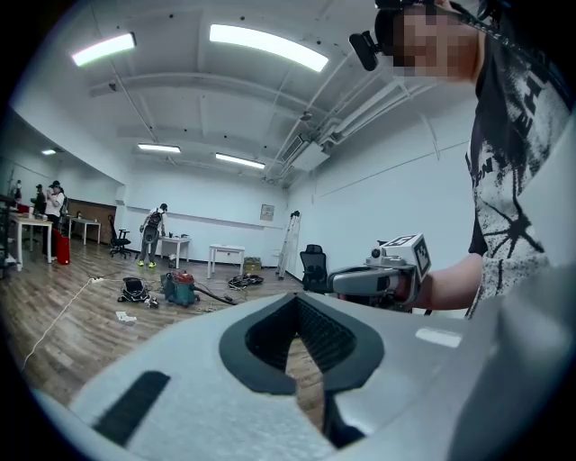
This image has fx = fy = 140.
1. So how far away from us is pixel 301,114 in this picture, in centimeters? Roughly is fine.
It's roughly 211 cm from the lens.
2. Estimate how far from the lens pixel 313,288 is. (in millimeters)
1897 mm or so.
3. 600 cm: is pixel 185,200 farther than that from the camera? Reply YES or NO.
NO.
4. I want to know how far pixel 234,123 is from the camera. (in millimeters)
It's 2471 mm away.
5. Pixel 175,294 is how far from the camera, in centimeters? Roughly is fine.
The depth is 142 cm.
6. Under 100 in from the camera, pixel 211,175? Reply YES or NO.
NO.
